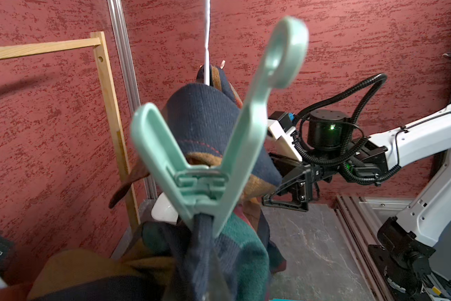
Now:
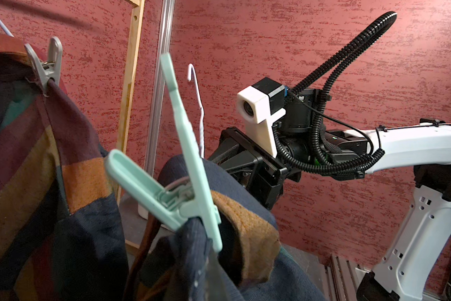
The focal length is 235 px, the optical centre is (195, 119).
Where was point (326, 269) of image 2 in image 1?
[335, 212]
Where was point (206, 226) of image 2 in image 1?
moved
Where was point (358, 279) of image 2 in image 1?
[366, 215]
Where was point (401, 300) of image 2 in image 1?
[417, 238]
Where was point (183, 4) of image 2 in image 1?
out of view
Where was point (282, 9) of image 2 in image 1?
out of view
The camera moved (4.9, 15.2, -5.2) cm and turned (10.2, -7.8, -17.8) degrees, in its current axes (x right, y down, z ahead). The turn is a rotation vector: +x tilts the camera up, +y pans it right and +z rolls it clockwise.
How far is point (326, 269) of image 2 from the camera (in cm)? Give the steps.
Same point in image 1: (335, 212)
Lens distortion: small, but non-square pixels can throw off triangulation
Depth by eye ≈ 73.8 cm
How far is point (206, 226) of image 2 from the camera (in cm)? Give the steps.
Same point in image 1: it moved, so can't triangulate
Depth by eye ≈ 8.8 cm
